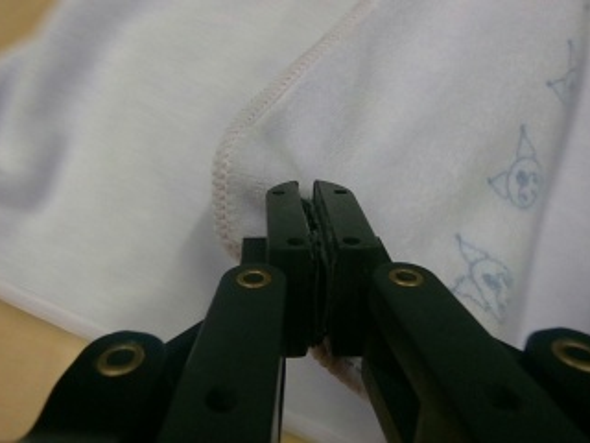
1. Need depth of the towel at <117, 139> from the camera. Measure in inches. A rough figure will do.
8 inches
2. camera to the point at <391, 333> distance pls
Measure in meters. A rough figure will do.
0.07 meters
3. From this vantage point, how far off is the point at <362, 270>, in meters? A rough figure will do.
0.08 meters
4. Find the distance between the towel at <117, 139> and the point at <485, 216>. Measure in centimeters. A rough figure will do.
17 centimeters
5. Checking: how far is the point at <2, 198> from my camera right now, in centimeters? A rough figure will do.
18 centimeters
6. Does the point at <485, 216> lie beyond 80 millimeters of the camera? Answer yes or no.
yes
